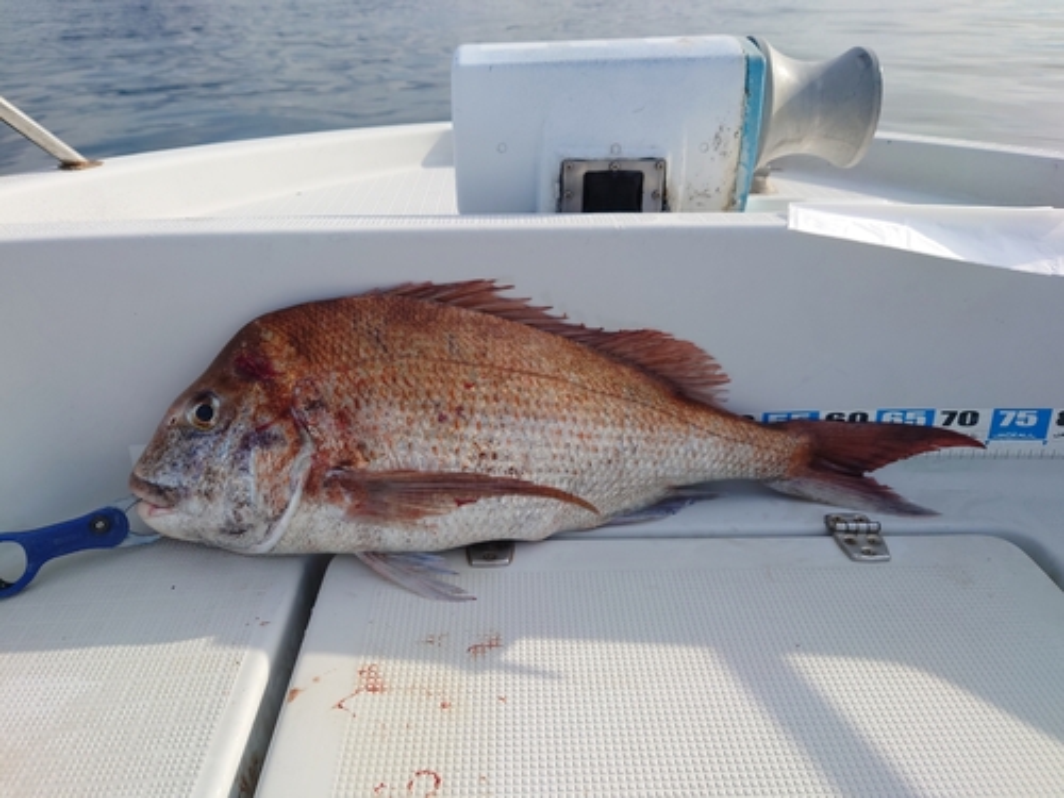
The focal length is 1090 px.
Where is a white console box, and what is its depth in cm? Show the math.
Position in the image: (605, 118)
Opposite edges: (454, 126), (760, 109)
Span in the image = sqrt((760 - 454)^2 + (126 - 109)^2) = 306 px
Actual span ≈ 32.0 cm
Depth = focal length * actual span / span in the image = 1090 * 32.0 / 306 = 114.0 cm
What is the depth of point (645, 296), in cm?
107.9
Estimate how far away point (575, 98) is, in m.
1.134
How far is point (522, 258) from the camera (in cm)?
106.1
